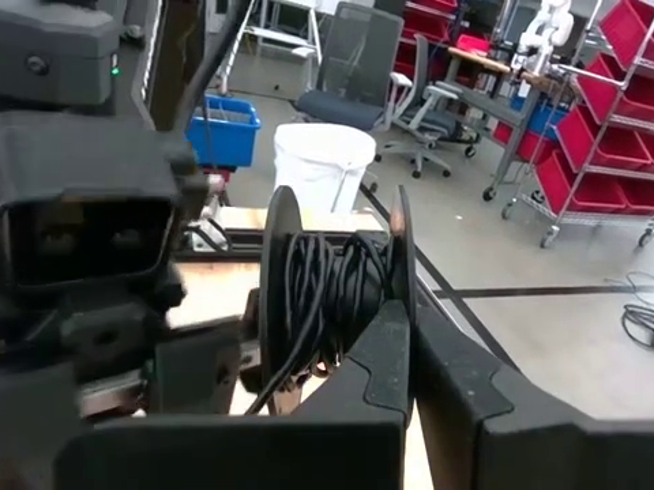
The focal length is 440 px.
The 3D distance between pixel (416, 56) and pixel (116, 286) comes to 375 centimeters.
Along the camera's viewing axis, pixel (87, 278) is 15 centimeters out.
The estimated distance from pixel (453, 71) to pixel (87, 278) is 406 centimeters.
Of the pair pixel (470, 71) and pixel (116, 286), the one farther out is pixel (470, 71).
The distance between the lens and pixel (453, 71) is 373 centimeters.
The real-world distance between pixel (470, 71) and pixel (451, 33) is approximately 43 centimeters.
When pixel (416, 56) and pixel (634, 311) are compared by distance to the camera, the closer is pixel (634, 311).
